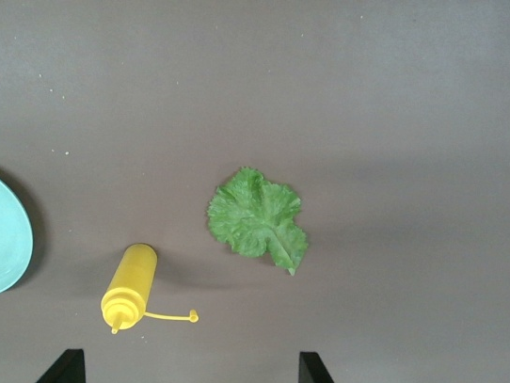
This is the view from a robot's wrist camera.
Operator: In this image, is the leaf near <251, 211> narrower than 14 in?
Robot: yep
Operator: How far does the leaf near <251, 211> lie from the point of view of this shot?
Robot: 19.4 in
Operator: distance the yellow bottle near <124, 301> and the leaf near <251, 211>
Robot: 8.2 in
